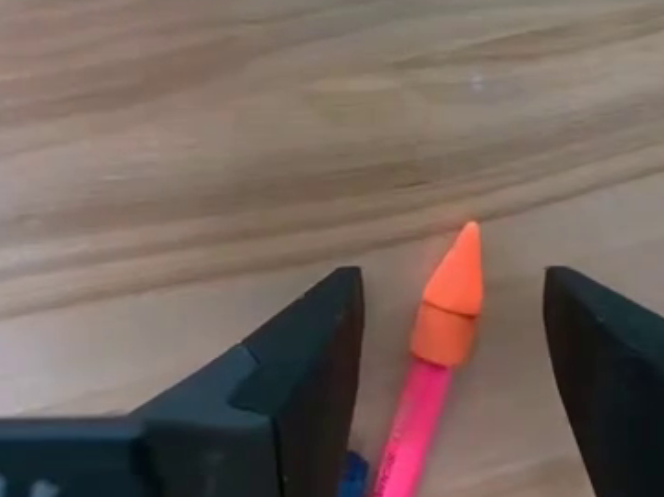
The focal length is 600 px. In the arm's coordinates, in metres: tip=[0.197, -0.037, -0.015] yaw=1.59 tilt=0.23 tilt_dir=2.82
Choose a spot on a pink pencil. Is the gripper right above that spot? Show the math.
Pink pencil: pixel (452, 298)
Where the gripper would land: (462, 291)
Error right in the picture ≈ -0.002 m
Error up in the picture ≈ 0.000 m
Picture right, in the arm's axes = (cos(yaw), sin(yaw)) = (cos(1.59), sin(1.59)) = (-0.019, 1.000)
Picture up, in the arm's axes = (-sin(yaw), cos(yaw)) = (-1.000, -0.019)
Move = error right × picture right + error up × picture up = -0.002 × (-0.019, 1.000) + 0.000 × (-1.000, -0.019) = (0.000, -0.002) m
Target = tip + move = (0.197, -0.037) + (0.000, -0.002) = (0.197, -0.039) m
Length of the move = √(0.000² + (-0.002)²) = 0.002 m
Lined up (within 0.02 m)? 0.002 < 0.02, so yes
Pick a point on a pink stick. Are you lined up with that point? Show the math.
Pink stick: pixel (426, 384)
Where the gripper would land: (462, 291)
Error right in the picture ≈ -0.006 m
Error up in the picture ≈ -0.017 m
Picture right, in the arm's axes = (cos(yaw), sin(yaw)) = (cos(1.59), sin(1.59)) = (-0.019, 1.000)
Picture up, in the arm's axes = (-sin(yaw), cos(yaw)) = (-1.000, -0.019)
Move = error right × picture right + error up × picture up = -0.006 × (-0.019, 1.000) + (-0.017) × (-1.000, -0.019) = (0.017, -0.006) m
Target = tip + move = (0.197, -0.037) + (0.017, -0.006) = (0.214, -0.043) m
Length of the move = √(0.017² + (-0.006)²) = 0.018 m
Lined up (within 0.02 m)? 0.018 < 0.02, so yes
